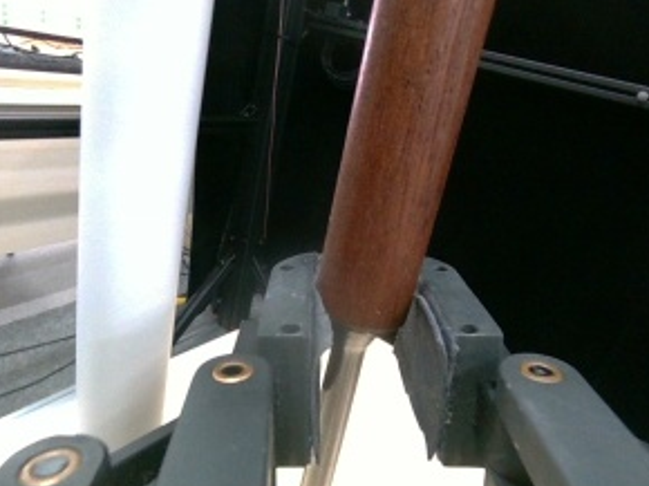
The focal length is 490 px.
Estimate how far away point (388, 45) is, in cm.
7.5
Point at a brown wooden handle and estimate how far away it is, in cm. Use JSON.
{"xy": [403, 164], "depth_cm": 7.9}
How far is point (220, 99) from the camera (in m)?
1.295
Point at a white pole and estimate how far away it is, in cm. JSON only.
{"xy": [135, 209], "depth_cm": 8.0}
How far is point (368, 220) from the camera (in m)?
0.084
